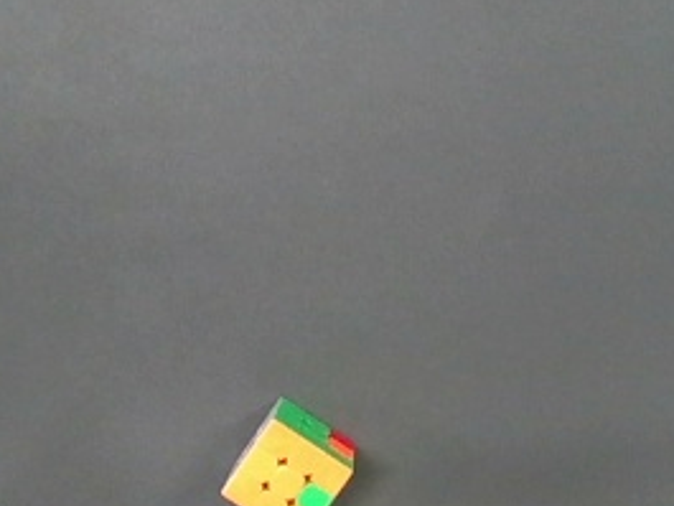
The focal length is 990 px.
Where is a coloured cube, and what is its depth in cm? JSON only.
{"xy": [293, 469], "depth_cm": 49.6}
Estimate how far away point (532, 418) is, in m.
0.507
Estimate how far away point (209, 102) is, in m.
0.462
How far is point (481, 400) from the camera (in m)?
0.505
